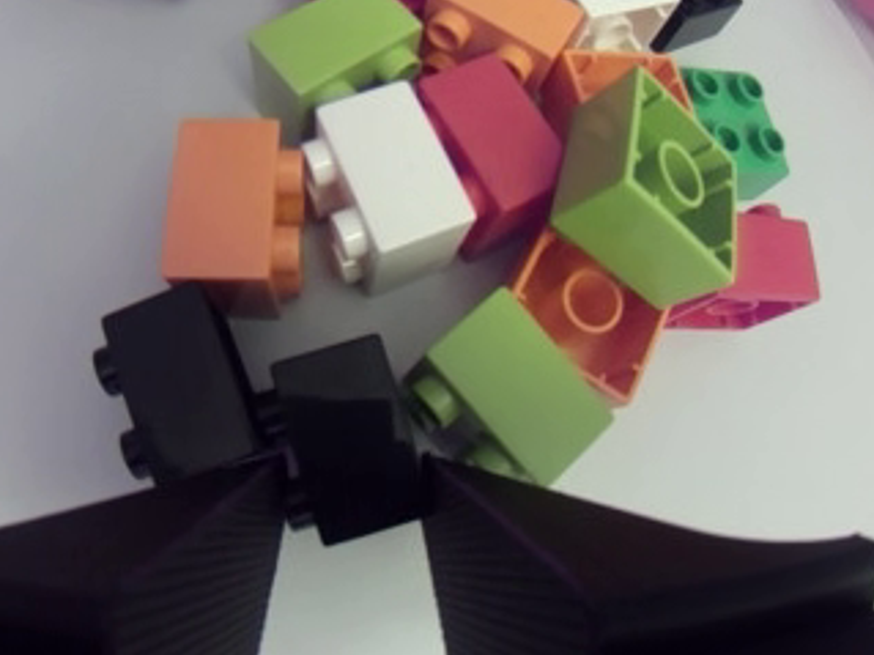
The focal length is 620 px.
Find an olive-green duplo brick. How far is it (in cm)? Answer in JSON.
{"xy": [500, 387], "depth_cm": 10.2}
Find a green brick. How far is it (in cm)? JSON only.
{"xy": [335, 47], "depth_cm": 11.7}
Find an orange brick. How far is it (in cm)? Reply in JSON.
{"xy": [231, 231], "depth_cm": 10.7}
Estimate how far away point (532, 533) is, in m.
0.060
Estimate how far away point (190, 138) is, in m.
0.111
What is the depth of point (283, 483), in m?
0.100
